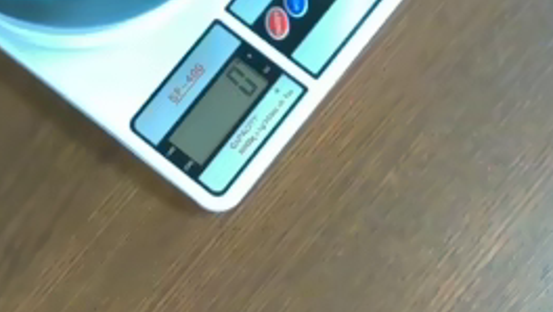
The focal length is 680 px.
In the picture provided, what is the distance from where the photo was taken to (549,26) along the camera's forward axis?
363 millimetres

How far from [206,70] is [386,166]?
0.319ft

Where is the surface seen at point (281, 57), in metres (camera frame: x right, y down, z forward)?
(0.001, -0.046, 0.334)

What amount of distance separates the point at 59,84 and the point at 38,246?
0.08 m

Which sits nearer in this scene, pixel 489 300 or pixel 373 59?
pixel 489 300

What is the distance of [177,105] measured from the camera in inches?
12.60

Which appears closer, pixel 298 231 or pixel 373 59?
pixel 298 231

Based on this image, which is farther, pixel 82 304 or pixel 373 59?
pixel 373 59

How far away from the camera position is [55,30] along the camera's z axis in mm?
296

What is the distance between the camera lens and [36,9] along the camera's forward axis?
254 millimetres

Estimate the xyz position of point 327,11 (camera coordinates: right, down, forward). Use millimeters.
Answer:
(23, -69, 341)

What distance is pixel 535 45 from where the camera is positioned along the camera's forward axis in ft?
1.18

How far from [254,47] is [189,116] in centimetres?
4.6

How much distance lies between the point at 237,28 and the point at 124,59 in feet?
0.18

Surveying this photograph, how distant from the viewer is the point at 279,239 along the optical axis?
0.33 metres

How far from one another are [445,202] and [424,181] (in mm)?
13

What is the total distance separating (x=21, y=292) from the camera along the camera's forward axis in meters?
0.31

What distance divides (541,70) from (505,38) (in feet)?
0.07

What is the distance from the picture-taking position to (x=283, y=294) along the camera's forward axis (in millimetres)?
318

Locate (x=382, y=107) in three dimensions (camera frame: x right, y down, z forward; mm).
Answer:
(49, -23, 347)

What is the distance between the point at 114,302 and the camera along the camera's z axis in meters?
0.31
